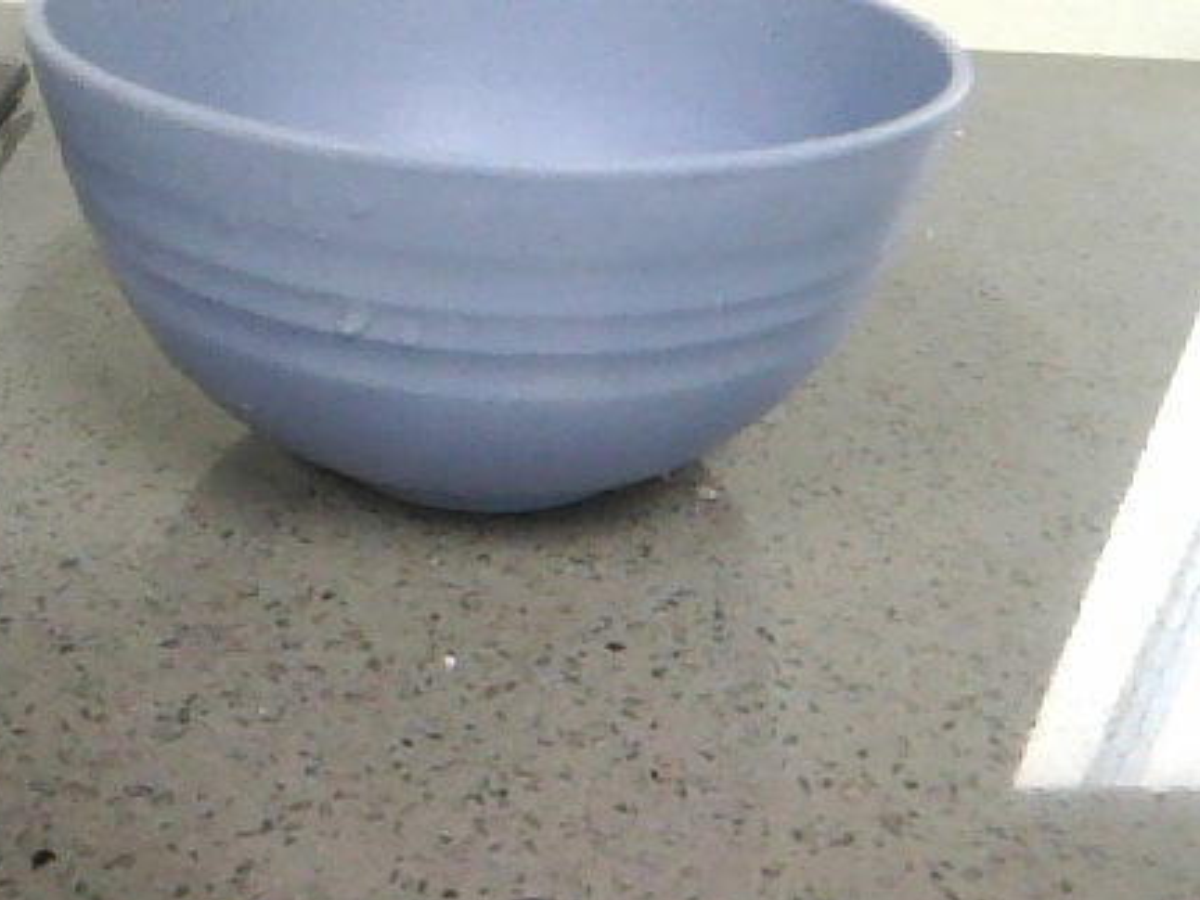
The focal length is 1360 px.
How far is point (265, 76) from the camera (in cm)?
28.2
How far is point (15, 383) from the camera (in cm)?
27.0
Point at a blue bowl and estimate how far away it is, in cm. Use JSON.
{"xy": [494, 241], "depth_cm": 17.3}
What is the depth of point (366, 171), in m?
0.168
